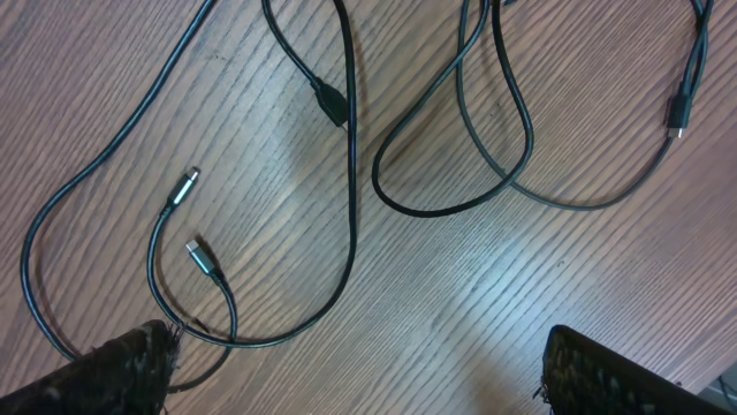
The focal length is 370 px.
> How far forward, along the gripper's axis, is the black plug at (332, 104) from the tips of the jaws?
That'd be 7.8 inches.
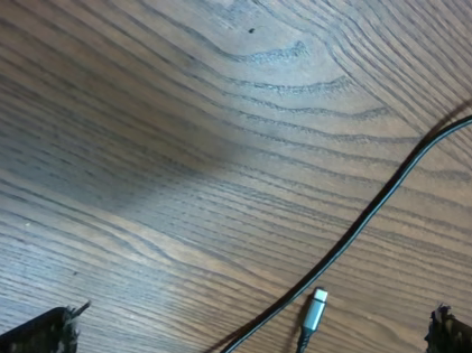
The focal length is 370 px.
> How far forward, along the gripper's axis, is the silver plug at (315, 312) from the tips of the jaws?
That'd be 4.8 inches.
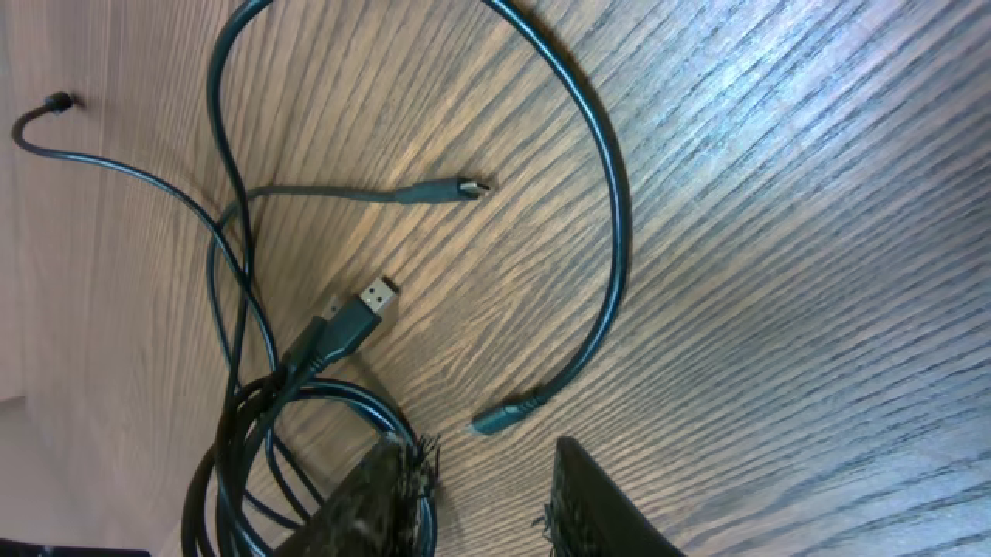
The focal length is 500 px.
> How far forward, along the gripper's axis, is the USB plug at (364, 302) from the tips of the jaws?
That'd be 4.8 inches.
